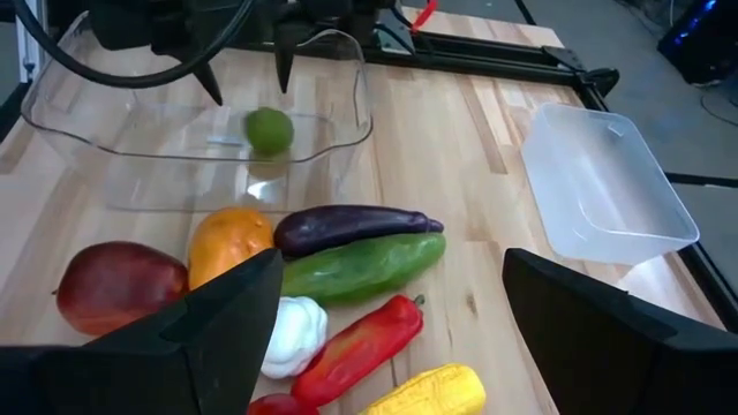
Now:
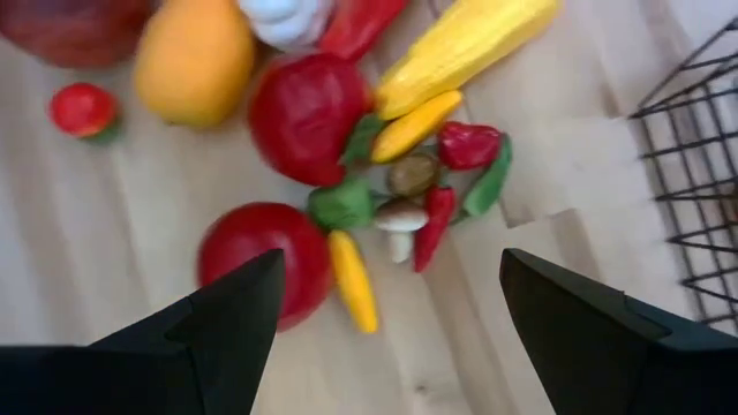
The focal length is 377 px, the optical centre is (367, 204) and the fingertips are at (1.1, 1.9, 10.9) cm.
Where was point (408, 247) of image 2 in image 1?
out of view
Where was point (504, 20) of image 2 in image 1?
[442, 413]
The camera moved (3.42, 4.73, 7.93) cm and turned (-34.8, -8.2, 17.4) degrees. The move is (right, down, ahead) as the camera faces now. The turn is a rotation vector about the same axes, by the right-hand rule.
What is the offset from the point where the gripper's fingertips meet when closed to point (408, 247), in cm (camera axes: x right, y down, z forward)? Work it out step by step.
In image 1: out of view, so can't triangulate
Depth by eye: about 21.5 cm
Right of the camera = (x - centre x) * depth / focal length = (408 - 367) * 21.5 / 377 = 2.3 cm
Down from the camera = (y - centre y) * depth / focal length = (247 - 204) * 21.5 / 377 = 2.5 cm
Offset = (right, down, depth) - fingertips = (2.3, 2.5, 21.5) - (1.1, 1.9, 10.9) = (1.2, 0.6, 10.6) cm
Between the fingers? no
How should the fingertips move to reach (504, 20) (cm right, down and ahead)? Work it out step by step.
In image 1: (442, 413)
Lens distortion: small
With the camera's turn undone = (442, 413) rotated by (34.8, 8.2, -17.4) degrees = (512, 135)
Parallax in y = 135 - 20 = 115 px
Pixels from centre = 135 - 204 = -69 px
Depth = (focal length * move down - pixels from centre * move ahead) / parallax = (377 * 4.73 - (-69) * 7.93) / 115 = (1783.21 - (-547.17)) / 115 = 2330.38 / 115 = 20.3 cm
Right of the camera: about 7.5 cm
Down from the camera: about -10.0 cm
Offset = (right, down, depth) - fingertips = (7.5, -10.0, 20.3) - (1.1, 1.9, 10.9) = (6.4, -11.9, 9.4) cm
Between the fingers? no
